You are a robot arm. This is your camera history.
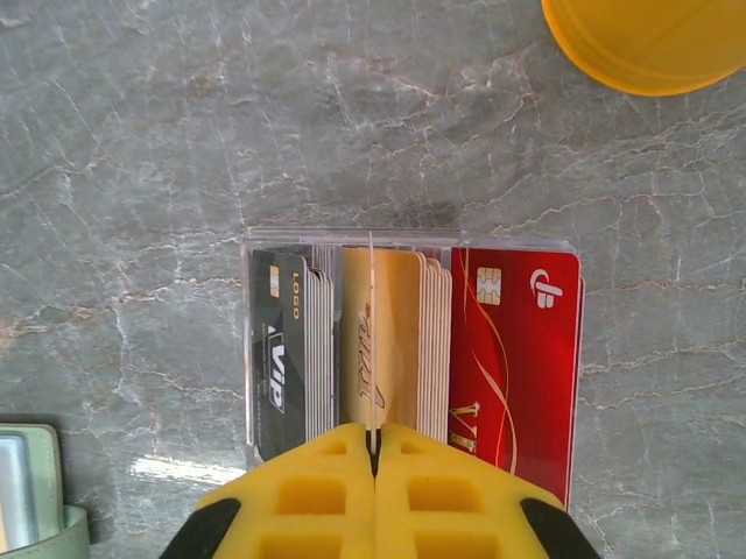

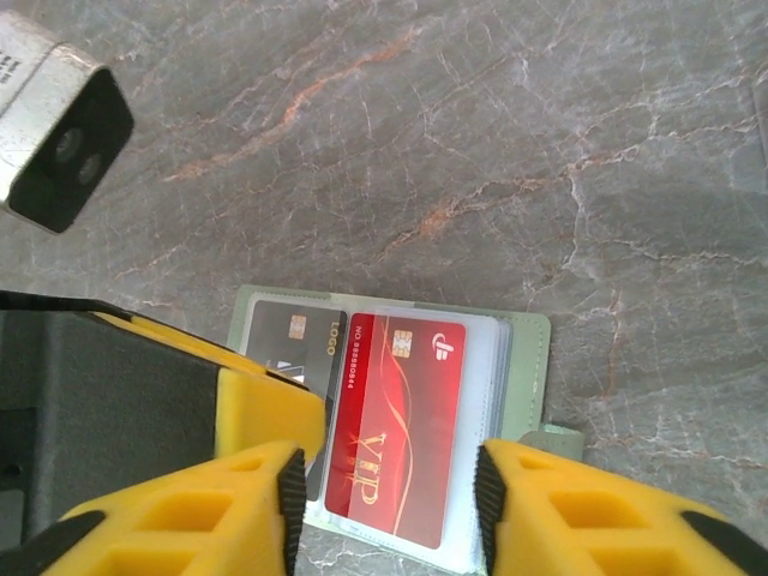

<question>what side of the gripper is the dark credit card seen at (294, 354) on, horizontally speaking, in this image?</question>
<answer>left</answer>
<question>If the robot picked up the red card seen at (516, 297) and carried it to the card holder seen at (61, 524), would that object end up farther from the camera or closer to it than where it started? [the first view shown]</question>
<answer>farther</answer>
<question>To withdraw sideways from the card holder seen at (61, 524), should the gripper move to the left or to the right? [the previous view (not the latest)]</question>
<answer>right</answer>
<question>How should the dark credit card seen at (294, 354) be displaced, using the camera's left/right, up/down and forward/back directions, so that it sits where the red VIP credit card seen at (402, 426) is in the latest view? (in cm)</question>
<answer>right 5.0 centimeters, down 2.4 centimeters, back 3.3 centimeters</answer>
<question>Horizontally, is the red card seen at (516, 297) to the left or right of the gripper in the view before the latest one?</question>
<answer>right</answer>
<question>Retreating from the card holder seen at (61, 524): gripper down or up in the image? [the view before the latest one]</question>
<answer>up</answer>
